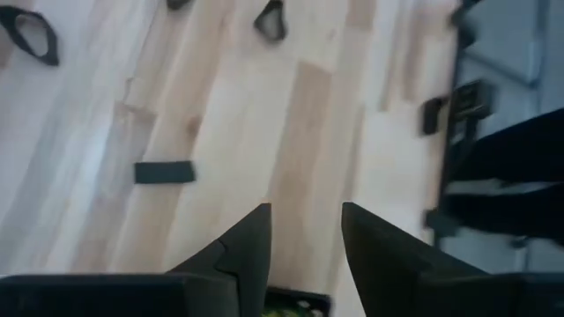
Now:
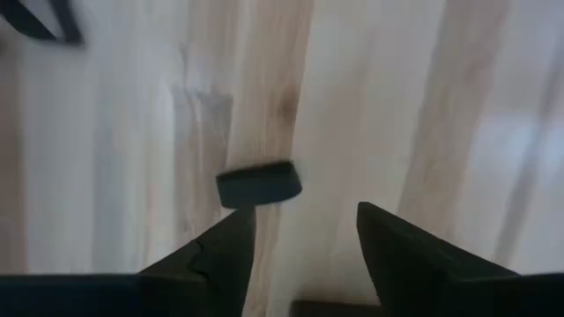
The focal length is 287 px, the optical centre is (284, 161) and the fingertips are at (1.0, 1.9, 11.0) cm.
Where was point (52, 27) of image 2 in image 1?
[41, 49]
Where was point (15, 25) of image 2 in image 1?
[13, 40]
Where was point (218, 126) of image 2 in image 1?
[143, 131]
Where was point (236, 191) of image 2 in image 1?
[149, 174]
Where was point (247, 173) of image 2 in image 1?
[159, 164]
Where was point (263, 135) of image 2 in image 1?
[173, 142]
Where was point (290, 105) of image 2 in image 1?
[194, 127]
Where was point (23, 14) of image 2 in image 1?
[17, 36]
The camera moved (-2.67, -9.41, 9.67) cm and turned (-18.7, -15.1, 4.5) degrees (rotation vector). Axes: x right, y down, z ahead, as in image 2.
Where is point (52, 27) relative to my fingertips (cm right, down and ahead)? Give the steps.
In image 1: (41, 49)
Lens distortion: small
Corrected for the turn = (41, 49) rotated by (18.7, 15.1, -4.5) degrees = (110, -26)
Disparity in x = 110 − 52 = 58 px
Pixels from centre = 110 − 284 = -174 px
Depth = (focal length × move right − pixels from centre × move ahead) ÷ disparity = (287 × (-2.67) − (-174) × 9.67) ÷ 58 = (-766.29 − (-1682.58)) ÷ 58 = 916.29 ÷ 58 = 15.8 cm
Right of the camera ≈ -13.0 cm
Down from the camera ≈ -7.5 cm
Offset = (right, down, depth) − fingertips = (-13.0, -7.5, 15.8) − (1.0, 1.9, 11.0) = (-14.0, -9.4, 4.8) cm
Would the fingertips close on that exact spot? no
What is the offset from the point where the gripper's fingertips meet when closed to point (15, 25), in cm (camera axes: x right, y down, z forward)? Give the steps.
In image 1: (13, 40)
Lens distortion: small
Corrected for the turn = (13, 40) rotated by (18.7, 15.1, -4.5) degrees = (86, -31)
Disparity in x = 86 − 15 = 71 px
Pixels from centre = 86 − 284 = -198 px
Depth = (focal length × move right − pixels from centre × move ahead) ÷ disparity = (287 × (-2.67) − (-198) × 9.67) ÷ 71 = (-766.29 − (-1914.66)) ÷ 71 = 1148.37 ÷ 71 = 16.2 cm
Right of the camera ≈ -15.4 cm
Down from the camera ≈ -7.7 cm
Offset = (right, down, depth) − fingertips = (-15.4, -7.7, 16.2) − (1.0, 1.9, 11.0) = (-16.4, -9.6, 5.2) cm
Would the fingertips close on that exact spot? no
